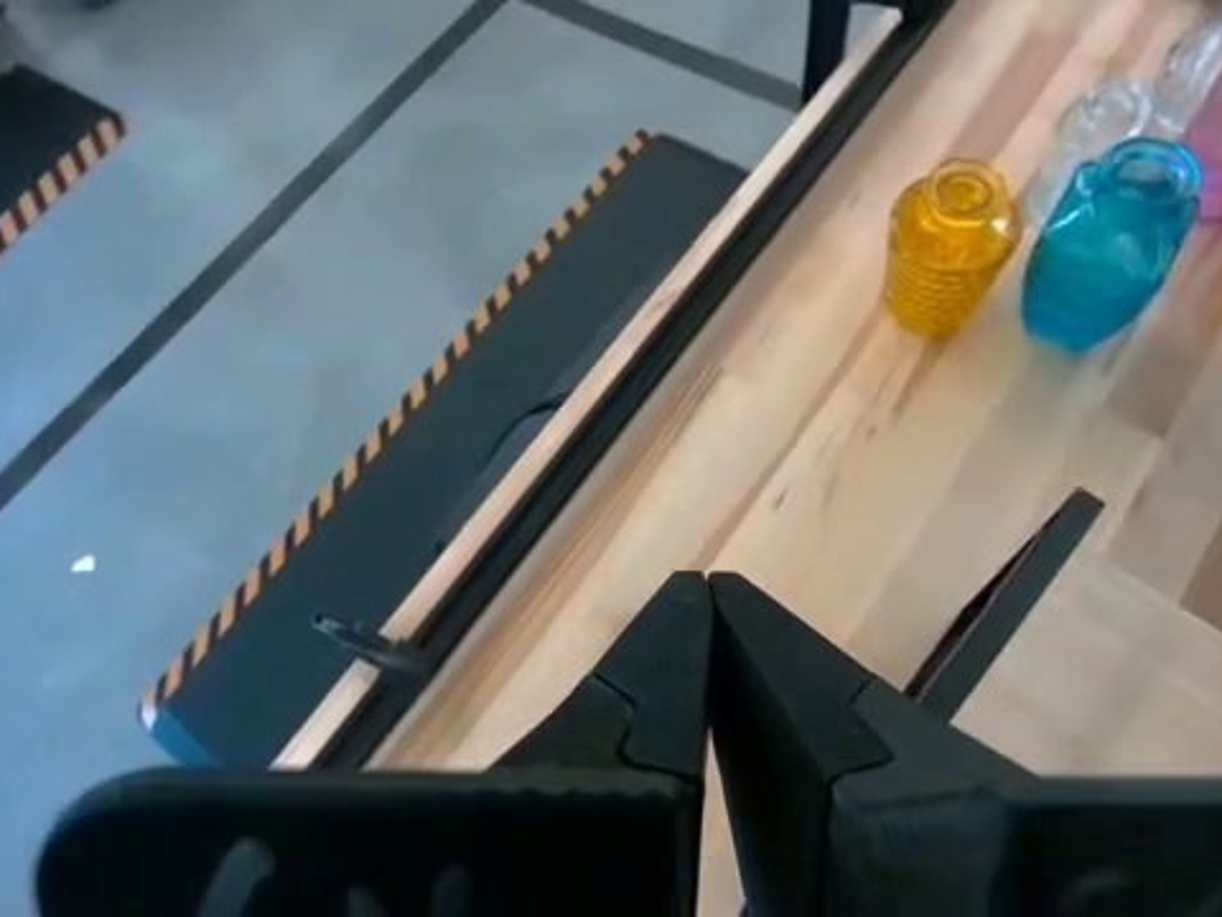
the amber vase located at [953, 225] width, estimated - 6.9 centimeters
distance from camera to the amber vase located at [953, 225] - 44.9 centimeters
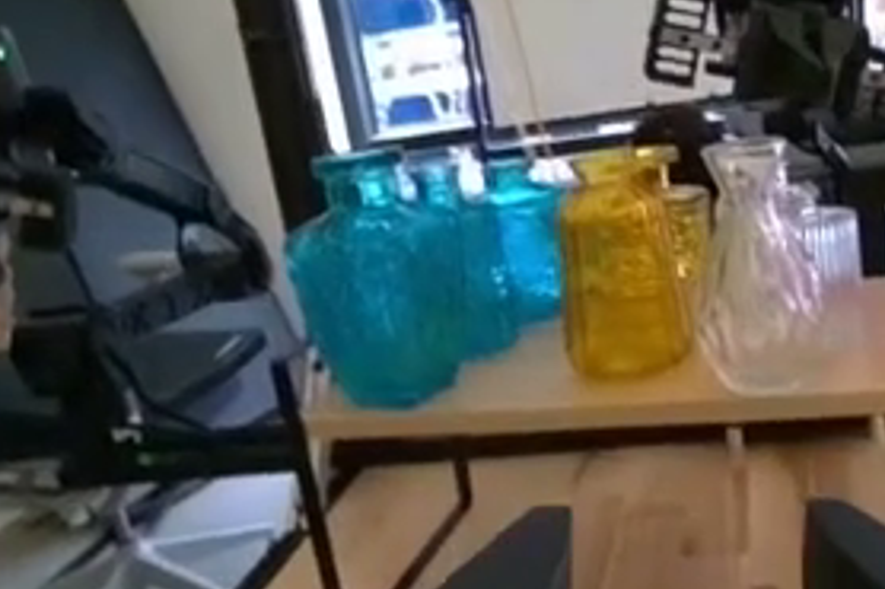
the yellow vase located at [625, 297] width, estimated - 5.5 centimeters
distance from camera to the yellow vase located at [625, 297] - 50.8 centimeters
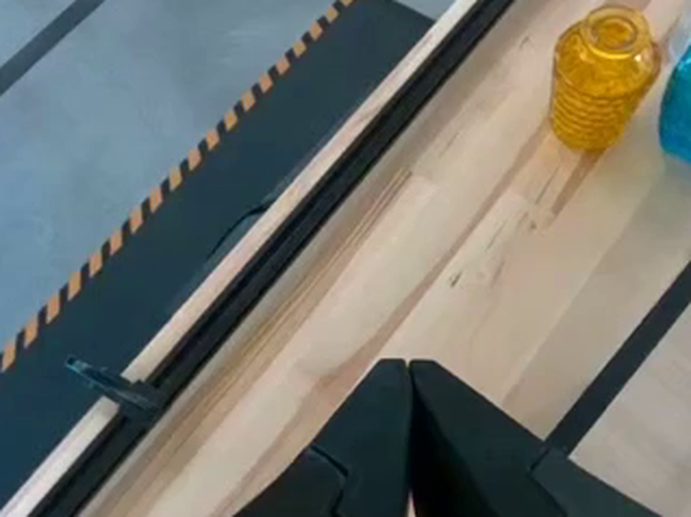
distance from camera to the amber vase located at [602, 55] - 47.1 centimeters
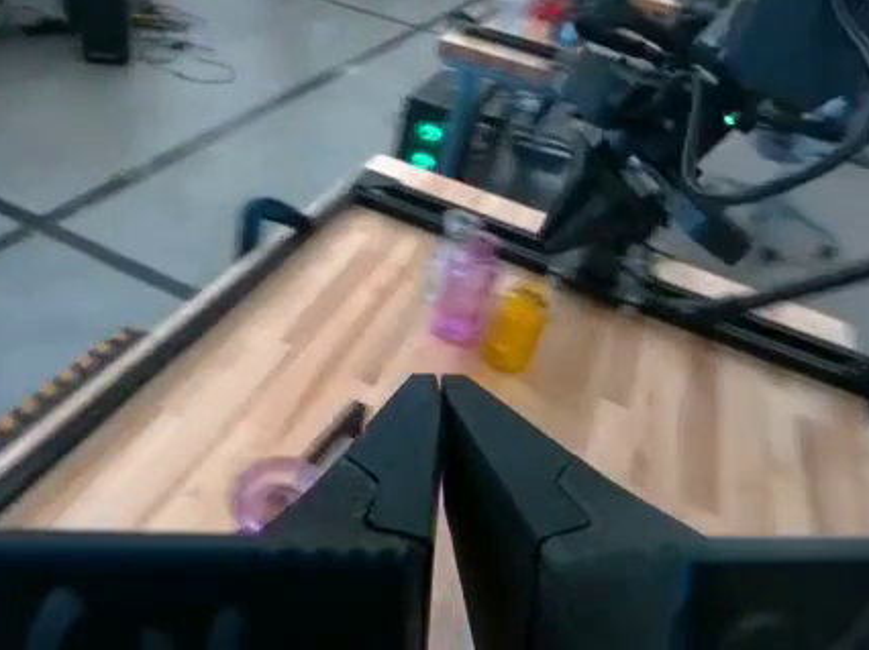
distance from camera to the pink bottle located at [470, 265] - 73.0 centimeters
